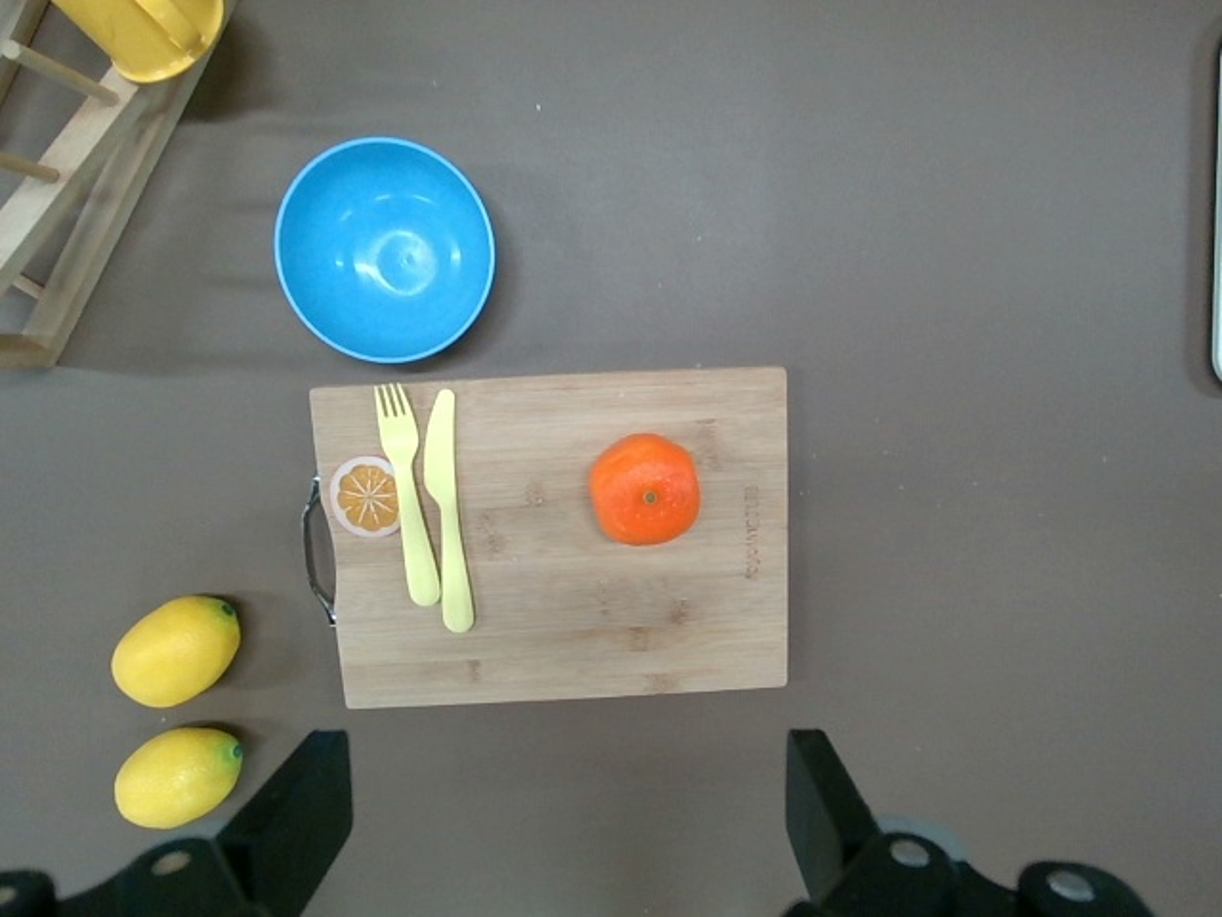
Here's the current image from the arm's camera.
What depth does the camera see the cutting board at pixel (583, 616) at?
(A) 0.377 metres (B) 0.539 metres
B
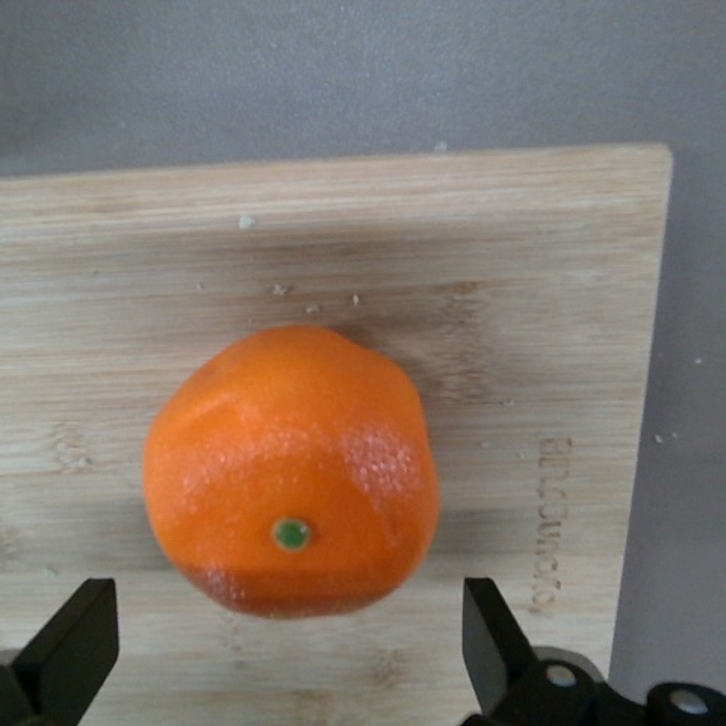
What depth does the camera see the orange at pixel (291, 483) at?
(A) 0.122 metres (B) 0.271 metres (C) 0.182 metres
A
